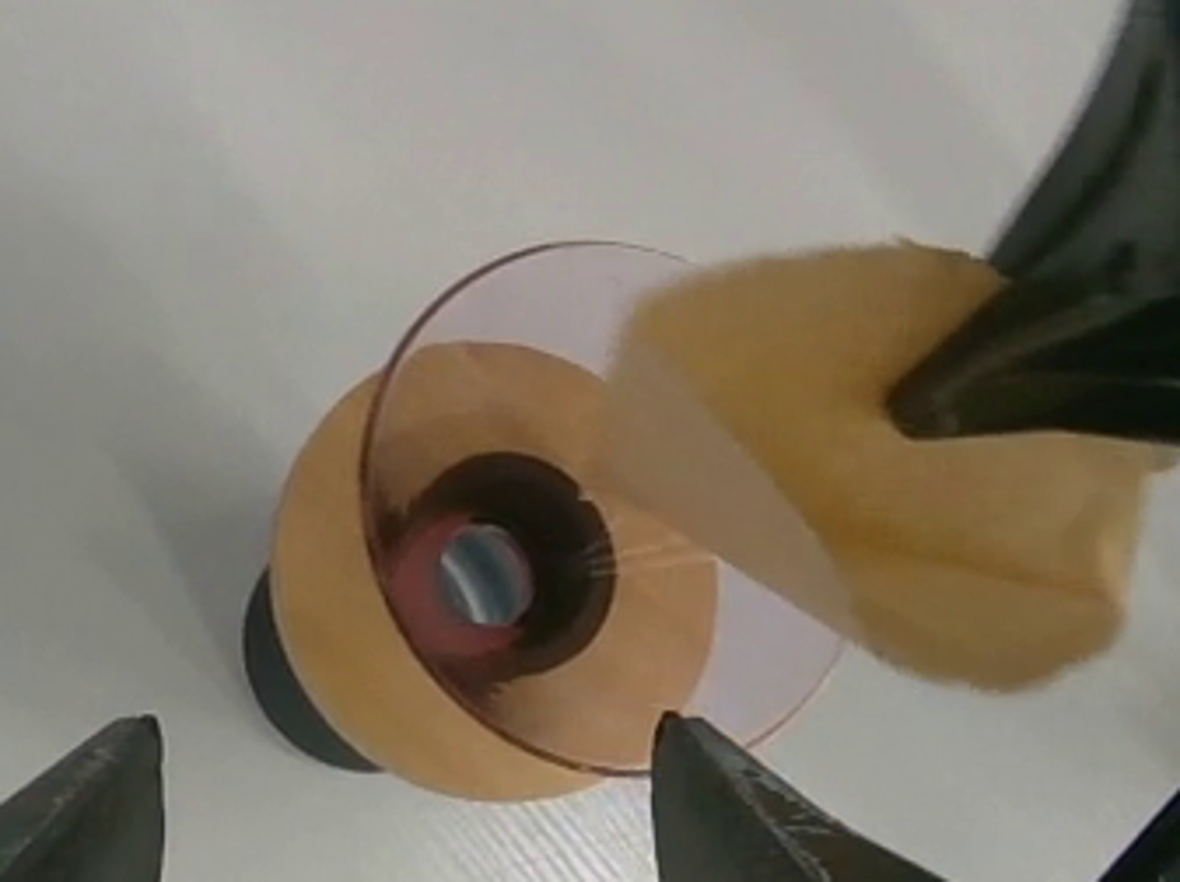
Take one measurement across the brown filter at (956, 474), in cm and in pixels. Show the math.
True size: about 10.0 cm
Opposite edges: (658, 293), (1128, 579)
Apparent size = sqrt((1128 - 658)^2 + (579 - 293)^2) = 550 px
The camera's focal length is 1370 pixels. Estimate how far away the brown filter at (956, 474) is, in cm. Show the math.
Distance from the camera = focal length * true size / apparent size = 1370 * 10.0 / 550 = 24.9 cm
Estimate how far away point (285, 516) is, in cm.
34.2
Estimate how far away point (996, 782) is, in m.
0.550
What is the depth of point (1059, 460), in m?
0.249
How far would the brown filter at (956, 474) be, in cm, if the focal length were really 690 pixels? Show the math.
Distance from the camera = focal length * true size / apparent size = 690 * 10.0 / 550 = 12.5 cm
